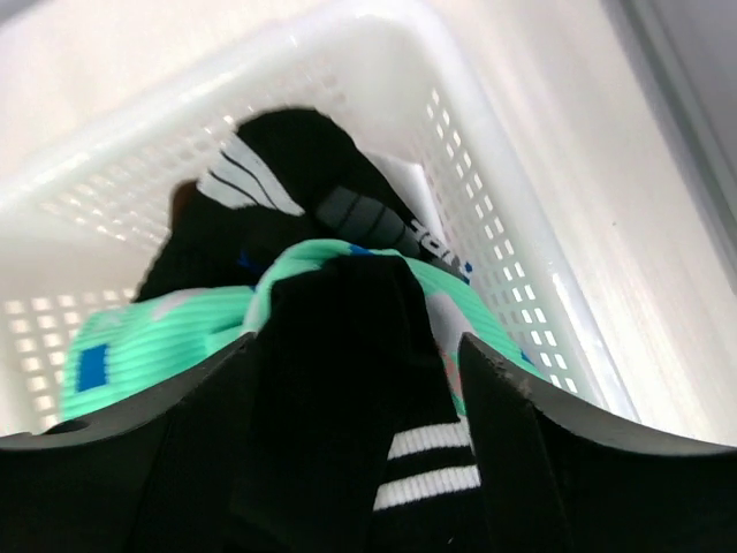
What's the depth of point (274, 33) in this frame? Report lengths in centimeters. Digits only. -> 19.5
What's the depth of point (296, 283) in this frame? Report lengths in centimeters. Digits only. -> 17.1
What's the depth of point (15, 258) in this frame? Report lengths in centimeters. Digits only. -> 22.3
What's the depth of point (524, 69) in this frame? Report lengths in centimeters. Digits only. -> 27.9
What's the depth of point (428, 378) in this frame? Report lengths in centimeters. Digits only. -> 18.6
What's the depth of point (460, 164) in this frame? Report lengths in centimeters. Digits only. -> 20.4
